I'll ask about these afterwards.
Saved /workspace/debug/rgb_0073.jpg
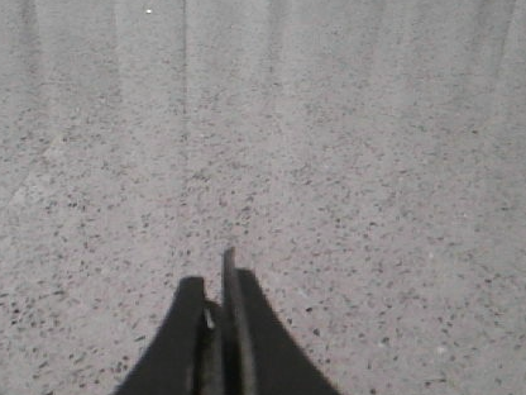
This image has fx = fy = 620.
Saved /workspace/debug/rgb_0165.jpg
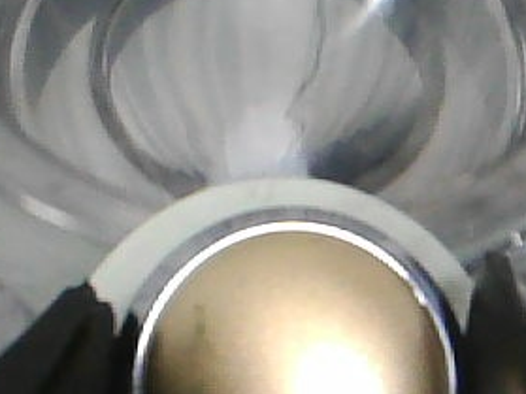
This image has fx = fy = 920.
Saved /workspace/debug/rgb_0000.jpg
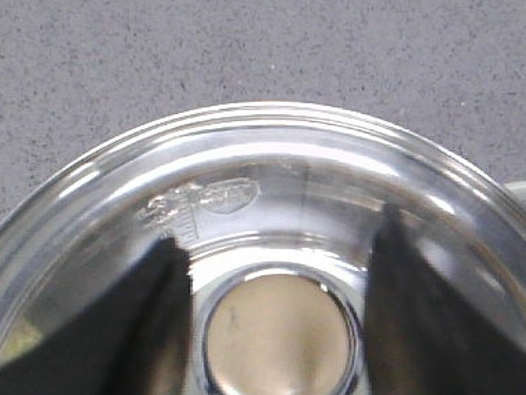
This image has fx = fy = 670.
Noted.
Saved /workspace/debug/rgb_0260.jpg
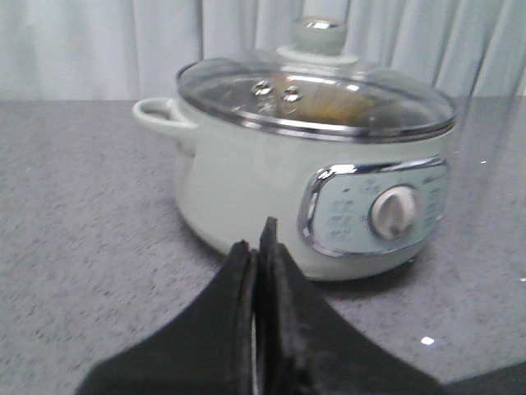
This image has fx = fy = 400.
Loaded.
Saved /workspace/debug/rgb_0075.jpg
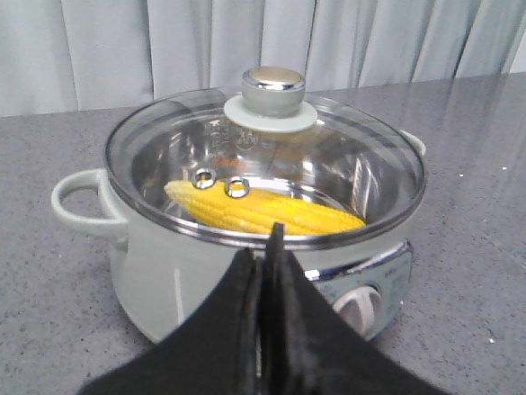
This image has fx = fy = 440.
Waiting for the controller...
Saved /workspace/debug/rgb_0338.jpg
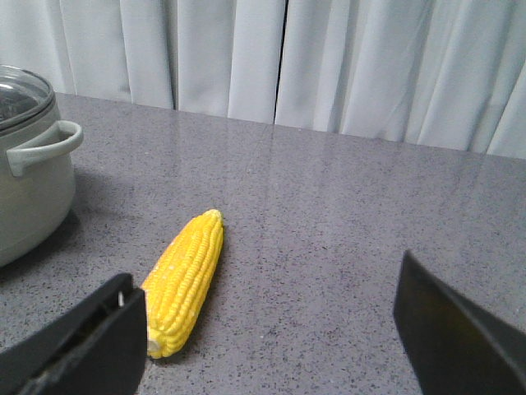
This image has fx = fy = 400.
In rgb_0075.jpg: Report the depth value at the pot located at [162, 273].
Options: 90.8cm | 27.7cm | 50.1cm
27.7cm
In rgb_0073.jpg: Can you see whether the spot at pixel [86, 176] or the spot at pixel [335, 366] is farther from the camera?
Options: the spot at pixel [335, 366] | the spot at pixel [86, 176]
the spot at pixel [86, 176]
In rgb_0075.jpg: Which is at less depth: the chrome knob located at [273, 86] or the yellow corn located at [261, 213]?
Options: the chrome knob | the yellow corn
the chrome knob
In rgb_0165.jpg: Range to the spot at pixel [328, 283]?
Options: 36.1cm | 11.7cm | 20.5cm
11.7cm
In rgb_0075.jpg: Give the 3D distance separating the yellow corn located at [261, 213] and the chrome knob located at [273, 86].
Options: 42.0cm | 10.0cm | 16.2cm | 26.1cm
10.0cm
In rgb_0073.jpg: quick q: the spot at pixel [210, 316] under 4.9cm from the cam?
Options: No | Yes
No
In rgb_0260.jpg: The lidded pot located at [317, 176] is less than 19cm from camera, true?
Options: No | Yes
No
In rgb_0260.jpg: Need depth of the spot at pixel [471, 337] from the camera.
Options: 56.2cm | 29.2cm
29.2cm
